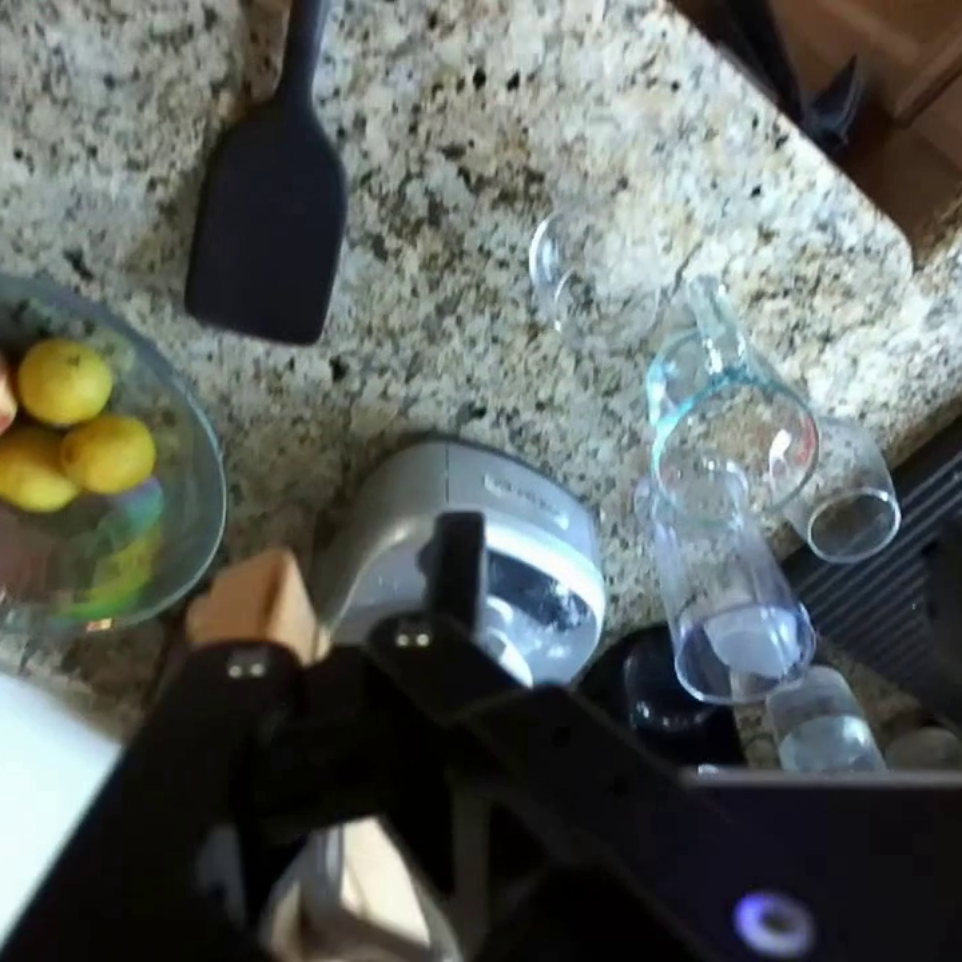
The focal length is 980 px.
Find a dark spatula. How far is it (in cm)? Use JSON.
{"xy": [269, 222], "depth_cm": 64.4}
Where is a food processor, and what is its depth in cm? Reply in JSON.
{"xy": [441, 476], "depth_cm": 71.3}
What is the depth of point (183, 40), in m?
0.591
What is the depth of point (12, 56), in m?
0.590
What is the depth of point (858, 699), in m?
0.973
